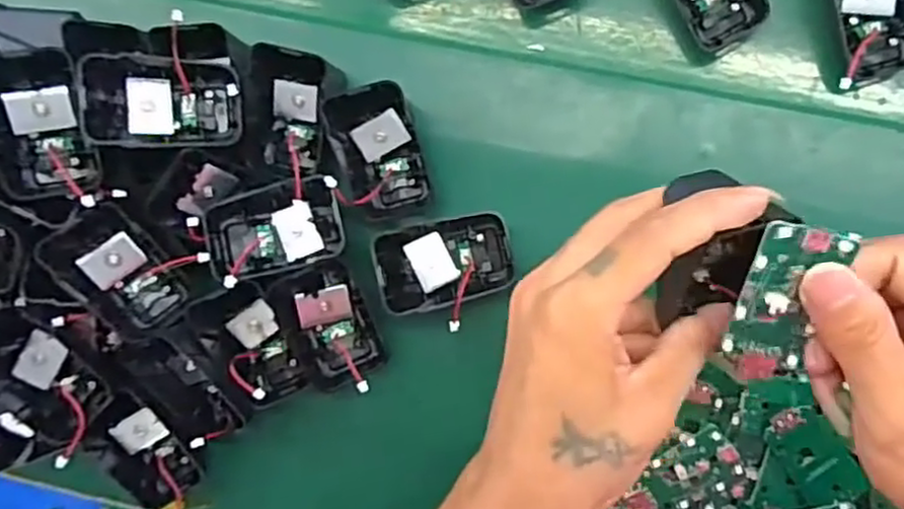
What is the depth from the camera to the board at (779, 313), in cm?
25.2
